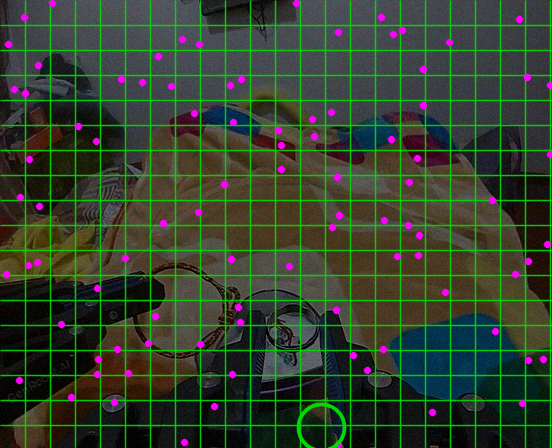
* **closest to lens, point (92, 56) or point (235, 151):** point (235, 151)
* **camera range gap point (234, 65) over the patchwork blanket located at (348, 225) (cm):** 101.1
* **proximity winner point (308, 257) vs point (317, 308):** point (317, 308)
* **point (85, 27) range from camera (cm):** 126.7
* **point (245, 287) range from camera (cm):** 30.7
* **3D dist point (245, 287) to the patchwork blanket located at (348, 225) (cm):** 13.1
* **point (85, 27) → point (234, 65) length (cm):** 98.2
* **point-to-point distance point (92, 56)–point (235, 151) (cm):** 150.1
